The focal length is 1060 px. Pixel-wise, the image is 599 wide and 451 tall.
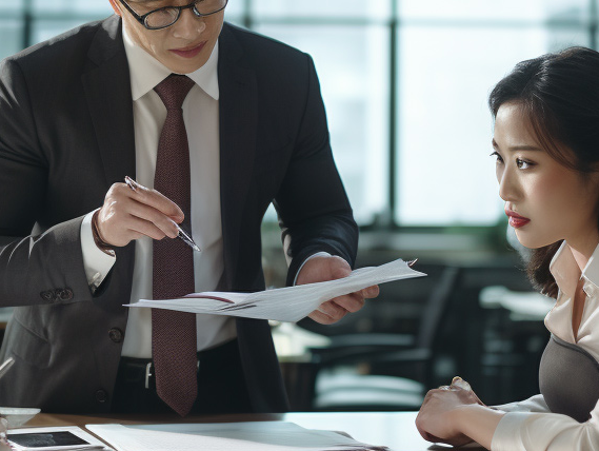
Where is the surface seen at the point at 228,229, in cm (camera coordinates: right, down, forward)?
(-13, 1, 187)

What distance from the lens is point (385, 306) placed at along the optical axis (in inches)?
267

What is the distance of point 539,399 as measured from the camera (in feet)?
5.59

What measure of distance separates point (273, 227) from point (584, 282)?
5.00 m

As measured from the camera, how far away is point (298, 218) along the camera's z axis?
6.77ft

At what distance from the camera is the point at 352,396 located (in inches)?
162

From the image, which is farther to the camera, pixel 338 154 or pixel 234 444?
pixel 338 154

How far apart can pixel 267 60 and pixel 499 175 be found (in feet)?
1.75

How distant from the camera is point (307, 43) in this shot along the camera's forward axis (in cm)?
750

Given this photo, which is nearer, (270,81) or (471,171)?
(270,81)

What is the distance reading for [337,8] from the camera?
748 centimetres

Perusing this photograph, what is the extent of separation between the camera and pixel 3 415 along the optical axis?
157cm

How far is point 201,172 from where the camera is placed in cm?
189

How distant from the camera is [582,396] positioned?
60.6 inches

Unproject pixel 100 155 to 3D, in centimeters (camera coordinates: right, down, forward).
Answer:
(-35, -12, 183)

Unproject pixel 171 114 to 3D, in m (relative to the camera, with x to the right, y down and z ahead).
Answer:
(-0.23, -0.20, 1.86)

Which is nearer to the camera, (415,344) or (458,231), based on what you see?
(415,344)

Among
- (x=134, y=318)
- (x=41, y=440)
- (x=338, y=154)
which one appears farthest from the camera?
(x=338, y=154)

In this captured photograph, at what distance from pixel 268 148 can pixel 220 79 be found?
6.1 inches

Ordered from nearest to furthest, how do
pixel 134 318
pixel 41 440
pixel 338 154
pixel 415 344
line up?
pixel 41 440, pixel 134 318, pixel 415 344, pixel 338 154

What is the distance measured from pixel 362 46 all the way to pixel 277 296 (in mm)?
6195

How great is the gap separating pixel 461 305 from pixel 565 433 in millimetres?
5398

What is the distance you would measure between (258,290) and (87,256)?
403 millimetres
